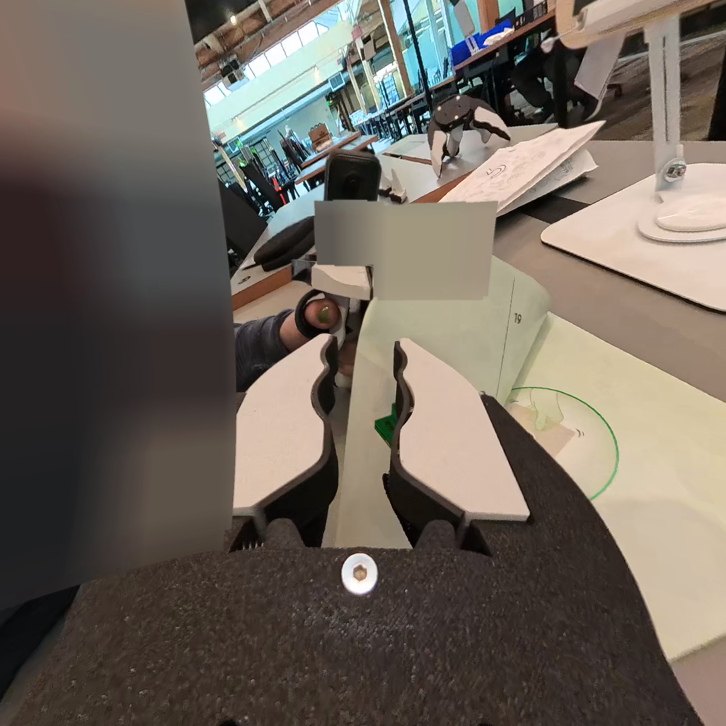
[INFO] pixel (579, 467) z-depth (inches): 6.5
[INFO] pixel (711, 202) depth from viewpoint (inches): 10.1
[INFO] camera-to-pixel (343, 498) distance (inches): 6.0
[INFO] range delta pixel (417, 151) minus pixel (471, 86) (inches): -97.1
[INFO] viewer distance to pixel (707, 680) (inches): 4.1
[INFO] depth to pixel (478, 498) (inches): 2.5
